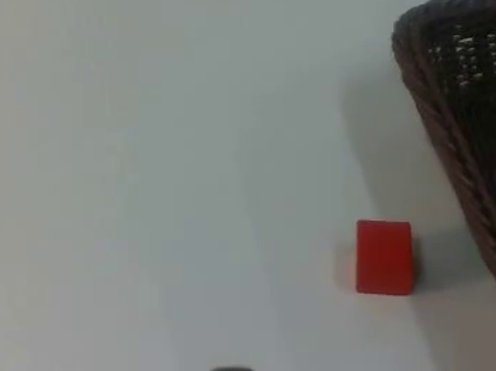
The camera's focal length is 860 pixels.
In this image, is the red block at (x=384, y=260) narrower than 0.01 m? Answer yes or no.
no

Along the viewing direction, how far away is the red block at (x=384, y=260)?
Estimated at 17.5 in.

